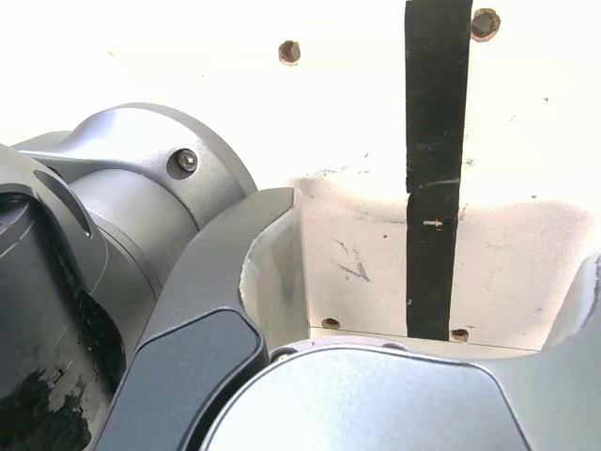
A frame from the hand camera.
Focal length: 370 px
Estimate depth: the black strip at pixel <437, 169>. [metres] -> 0.141 m, roughly.
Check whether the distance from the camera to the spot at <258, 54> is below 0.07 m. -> No.
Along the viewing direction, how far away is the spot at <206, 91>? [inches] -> It's about 5.9 in away.
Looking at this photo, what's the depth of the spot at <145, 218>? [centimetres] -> Around 13.6 cm.
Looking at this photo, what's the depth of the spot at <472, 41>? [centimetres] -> Estimated at 11.7 cm.
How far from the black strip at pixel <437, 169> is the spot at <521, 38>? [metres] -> About 0.049 m apart.
